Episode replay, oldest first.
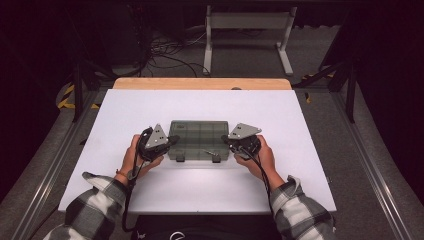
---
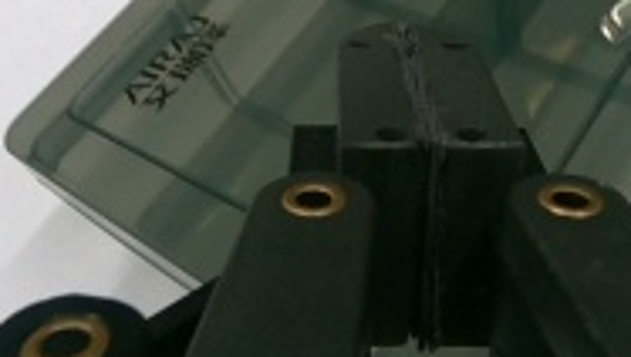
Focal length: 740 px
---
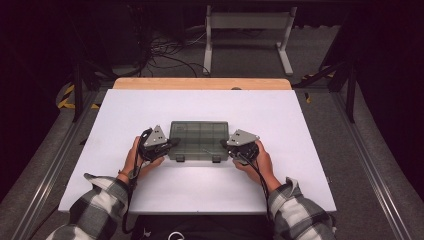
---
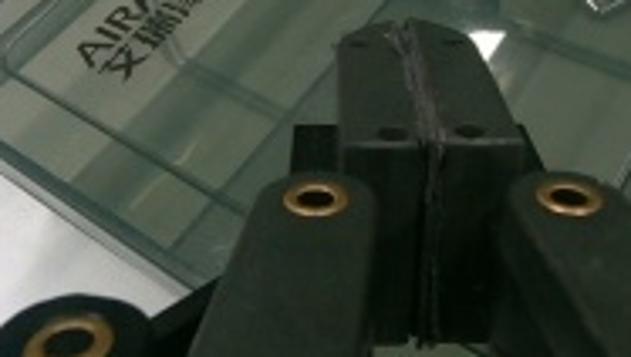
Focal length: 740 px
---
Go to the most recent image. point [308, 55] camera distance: 7.3 in
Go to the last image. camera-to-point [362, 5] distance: 7.5 in
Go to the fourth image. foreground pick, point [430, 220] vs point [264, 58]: point [430, 220]
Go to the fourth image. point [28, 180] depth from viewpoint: 5.3 in
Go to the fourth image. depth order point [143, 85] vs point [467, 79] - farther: point [143, 85]
